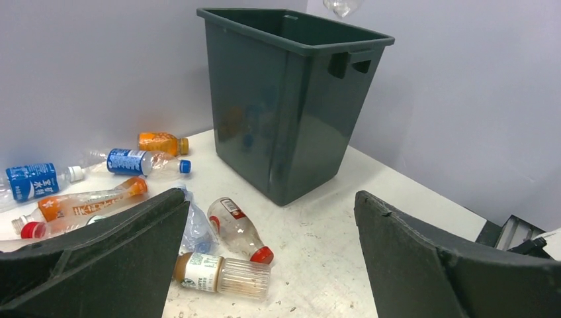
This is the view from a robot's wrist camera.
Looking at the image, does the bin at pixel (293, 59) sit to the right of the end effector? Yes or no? Yes
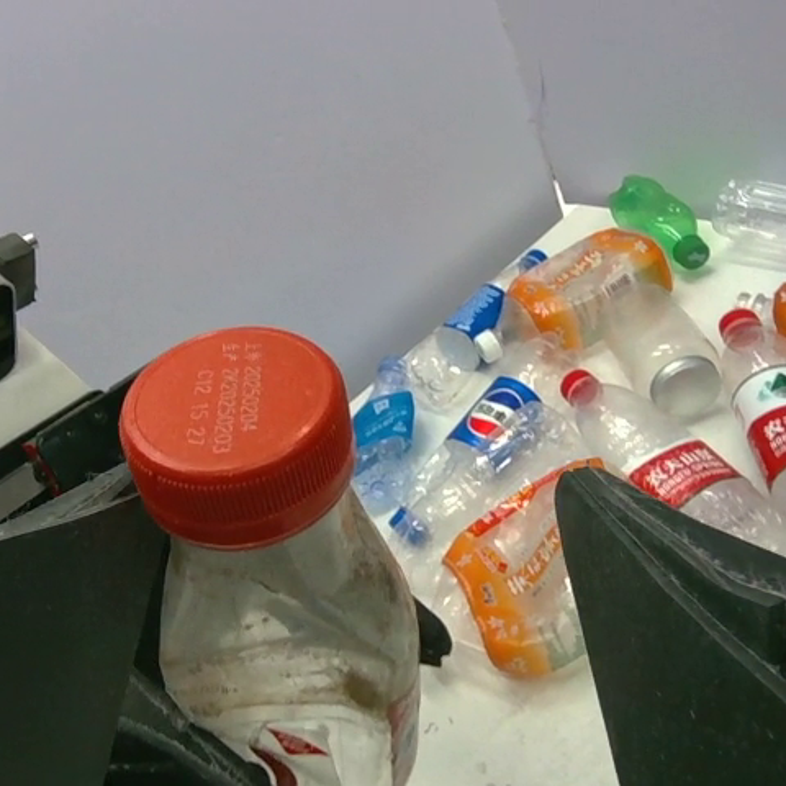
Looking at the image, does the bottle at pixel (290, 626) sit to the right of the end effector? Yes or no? No
